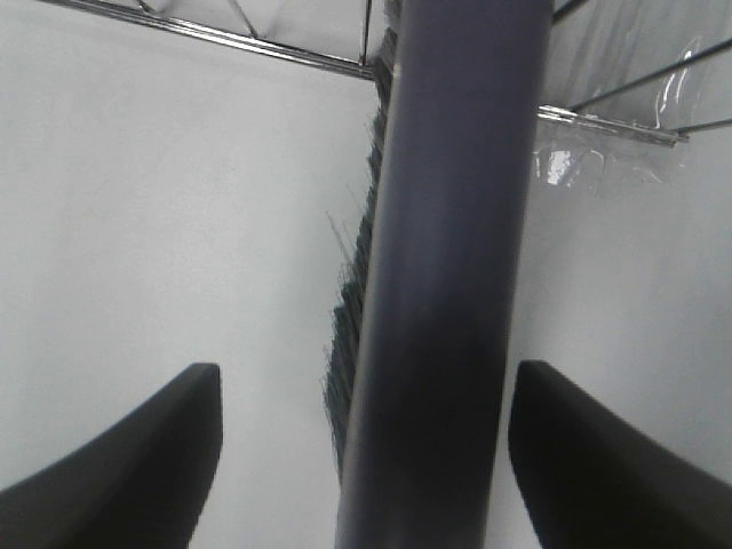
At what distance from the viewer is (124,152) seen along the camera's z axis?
21.1 cm

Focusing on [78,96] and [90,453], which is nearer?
[90,453]

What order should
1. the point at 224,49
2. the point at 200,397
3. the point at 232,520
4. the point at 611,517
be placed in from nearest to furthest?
the point at 611,517
the point at 200,397
the point at 224,49
the point at 232,520

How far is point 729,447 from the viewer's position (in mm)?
227

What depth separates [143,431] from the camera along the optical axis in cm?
8.7

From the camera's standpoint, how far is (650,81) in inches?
8.00

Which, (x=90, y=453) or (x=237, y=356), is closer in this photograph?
(x=90, y=453)

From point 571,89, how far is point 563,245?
0.056 metres

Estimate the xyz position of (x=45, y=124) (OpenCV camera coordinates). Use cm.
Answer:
(-11.6, -4.7, 20.9)

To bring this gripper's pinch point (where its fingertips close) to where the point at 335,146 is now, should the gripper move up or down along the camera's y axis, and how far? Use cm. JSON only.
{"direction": "up", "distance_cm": 7.1}

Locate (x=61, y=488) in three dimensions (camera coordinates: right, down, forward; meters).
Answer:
(-0.038, 0.029, 0.072)

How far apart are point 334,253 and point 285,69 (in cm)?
6.9

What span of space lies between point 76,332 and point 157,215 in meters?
0.057

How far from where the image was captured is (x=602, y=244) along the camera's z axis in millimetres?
213

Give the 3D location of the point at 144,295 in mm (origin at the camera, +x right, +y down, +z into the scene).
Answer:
(-85, 16, 220)

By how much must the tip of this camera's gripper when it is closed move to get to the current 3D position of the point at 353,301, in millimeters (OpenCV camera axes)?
(-5, -14, 97)

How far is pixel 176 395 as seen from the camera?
0.099 metres

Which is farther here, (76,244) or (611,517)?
(76,244)

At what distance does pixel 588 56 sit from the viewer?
202 millimetres

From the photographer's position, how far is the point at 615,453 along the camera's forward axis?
0.269 ft

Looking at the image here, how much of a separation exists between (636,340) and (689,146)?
7.3 cm

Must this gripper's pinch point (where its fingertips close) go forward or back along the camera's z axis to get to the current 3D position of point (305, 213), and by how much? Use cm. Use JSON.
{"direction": "forward", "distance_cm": 9.3}

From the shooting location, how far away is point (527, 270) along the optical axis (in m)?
0.216

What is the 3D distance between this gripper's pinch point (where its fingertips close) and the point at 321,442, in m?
0.120

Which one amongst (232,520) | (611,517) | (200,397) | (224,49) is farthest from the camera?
(232,520)

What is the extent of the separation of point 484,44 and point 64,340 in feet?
0.642

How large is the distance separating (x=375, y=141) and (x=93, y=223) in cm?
11.0
